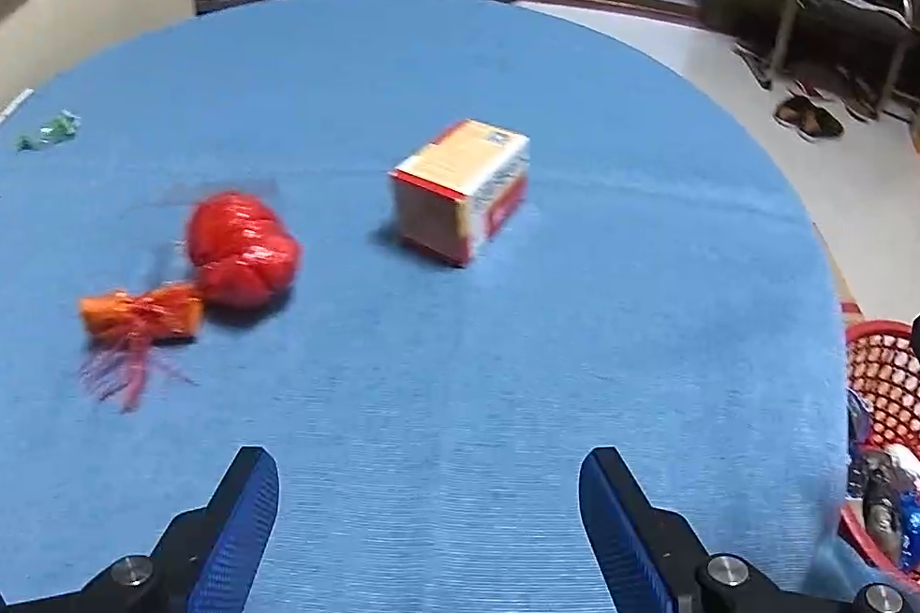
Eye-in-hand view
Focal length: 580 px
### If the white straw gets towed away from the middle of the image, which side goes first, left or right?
left

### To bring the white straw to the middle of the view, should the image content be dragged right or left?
right

